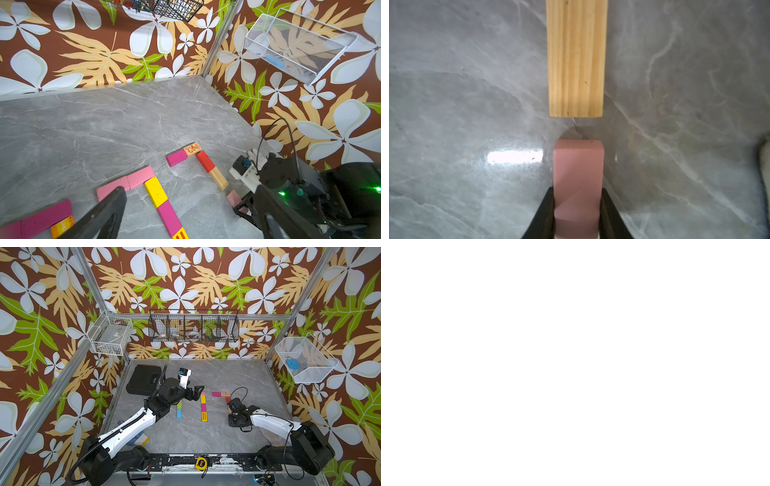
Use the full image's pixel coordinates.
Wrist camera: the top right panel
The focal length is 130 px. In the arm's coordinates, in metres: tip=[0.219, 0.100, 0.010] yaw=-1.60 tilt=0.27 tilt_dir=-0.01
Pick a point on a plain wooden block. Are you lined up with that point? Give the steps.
Plain wooden block: at (575, 60)
Going straight down, the gripper lands at: (578, 195)
Gap right in the image ≈ -0.002 m
Gap up in the image ≈ 0.082 m
Image right, in the arm's axes = (cos(yaw), sin(yaw)) = (cos(-1.60), sin(-1.60)) = (-0.029, -1.000)
Image up, in the arm's axes = (-sin(yaw), cos(yaw)) = (1.000, -0.029)
Move = gap right × image right + gap up × image up = -0.002 × (-0.029, -1.000) + 0.082 × (1.000, -0.029) = (0.082, 0.000) m
Target = tip + move = (0.219, 0.100) + (0.082, 0.000) = (0.301, 0.100) m
Length of the move = √(0.082² + 0.000²) = 0.082 m
Lined up (within 0.02 m)? 0.082 ≥ 0.02, so no
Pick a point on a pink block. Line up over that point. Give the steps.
Pink block: at (577, 161)
Going straight down, the gripper lands at: (578, 195)
Gap right in the image ≈ -0.001 m
Gap up in the image ≈ 0.030 m
Image right, in the arm's axes = (cos(yaw), sin(yaw)) = (cos(-1.60), sin(-1.60)) = (-0.029, -1.000)
Image up, in the arm's axes = (-sin(yaw), cos(yaw)) = (1.000, -0.029)
Move = gap right × image right + gap up × image up = -0.001 × (-0.029, -1.000) + 0.030 × (1.000, -0.029) = (0.030, 0.000) m
Target = tip + move = (0.219, 0.100) + (0.030, 0.000) = (0.249, 0.100) m
Length of the move = √(0.030² + 0.000²) = 0.030 m
Already lined up (within 0.02 m)? 0.030 ≥ 0.02, so no
